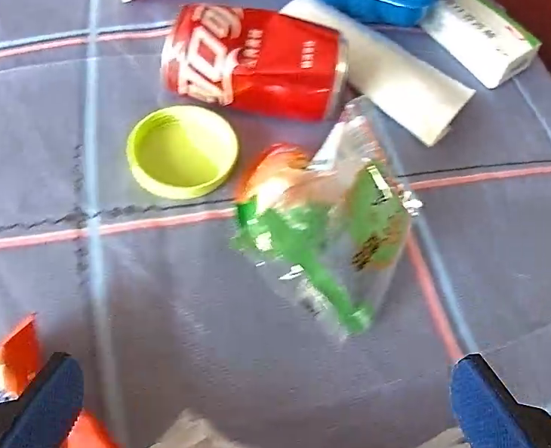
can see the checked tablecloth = YES
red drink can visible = YES
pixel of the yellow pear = not in the image
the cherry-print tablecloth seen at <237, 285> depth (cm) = not found
